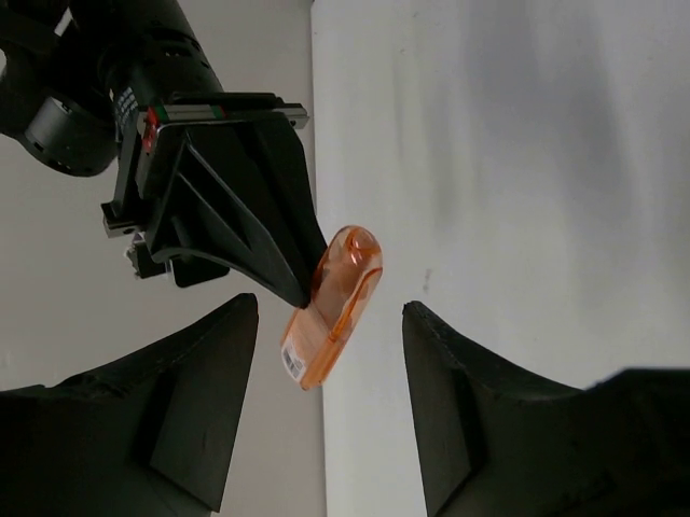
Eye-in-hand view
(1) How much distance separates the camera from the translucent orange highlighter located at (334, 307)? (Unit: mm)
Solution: 149 mm
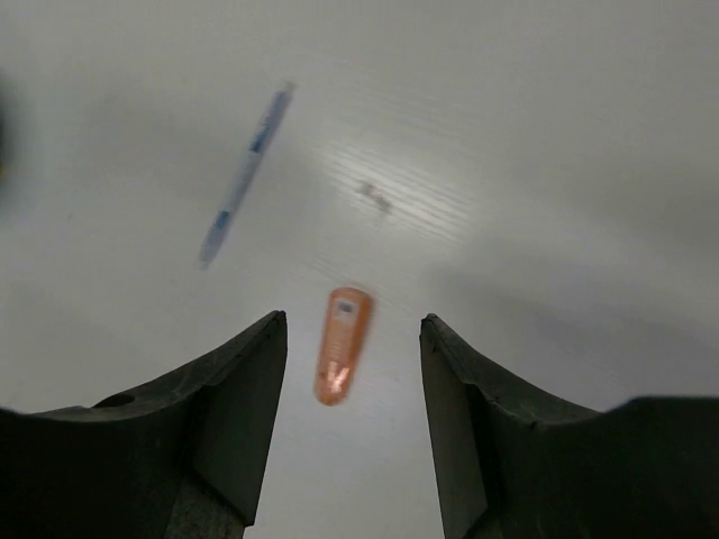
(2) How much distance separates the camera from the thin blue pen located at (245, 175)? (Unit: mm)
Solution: 319 mm
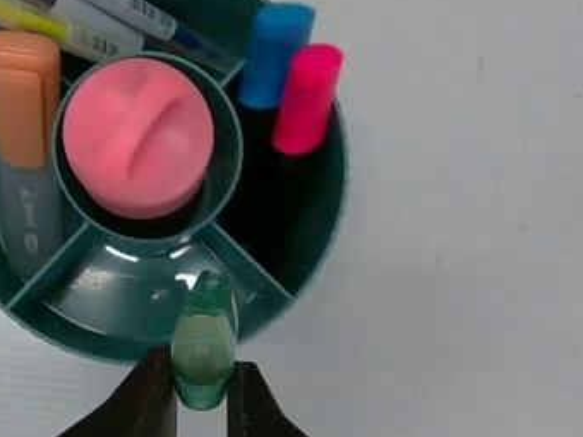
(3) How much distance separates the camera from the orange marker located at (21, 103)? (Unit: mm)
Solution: 205 mm
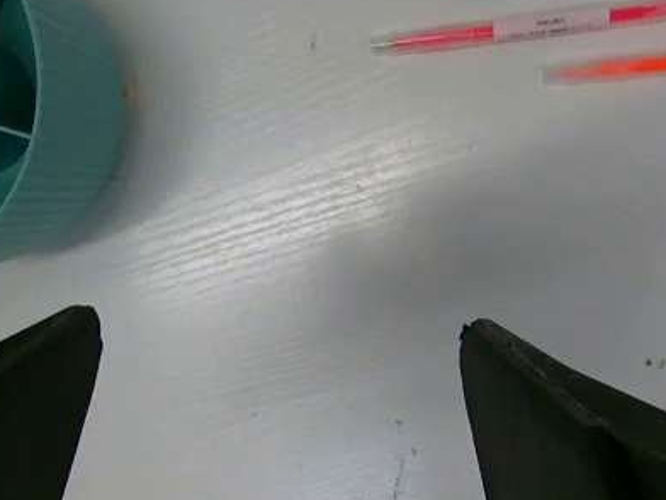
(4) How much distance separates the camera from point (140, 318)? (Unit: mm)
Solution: 331 mm
